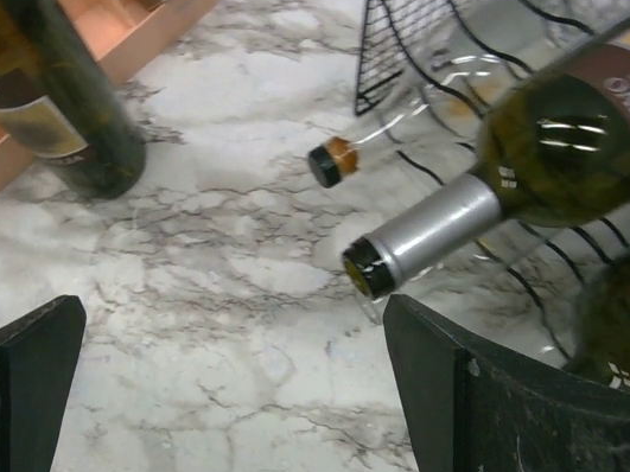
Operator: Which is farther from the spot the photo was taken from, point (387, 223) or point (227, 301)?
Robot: point (227, 301)
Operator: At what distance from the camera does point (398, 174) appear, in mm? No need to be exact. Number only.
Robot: 409
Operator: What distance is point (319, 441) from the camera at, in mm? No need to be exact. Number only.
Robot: 350
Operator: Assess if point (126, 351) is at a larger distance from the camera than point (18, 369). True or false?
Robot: true
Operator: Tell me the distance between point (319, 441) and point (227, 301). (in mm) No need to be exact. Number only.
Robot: 117
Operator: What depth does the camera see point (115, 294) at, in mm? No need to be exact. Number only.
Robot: 378
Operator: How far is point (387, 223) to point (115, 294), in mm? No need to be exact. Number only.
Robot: 237
